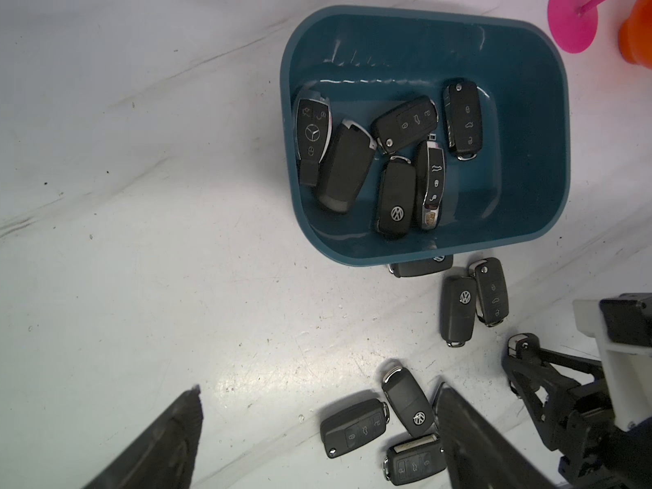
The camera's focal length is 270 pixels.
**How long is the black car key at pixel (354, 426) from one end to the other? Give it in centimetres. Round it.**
7 cm.

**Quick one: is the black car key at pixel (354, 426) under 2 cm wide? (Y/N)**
N.

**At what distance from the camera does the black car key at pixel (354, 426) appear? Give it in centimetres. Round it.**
25 cm.

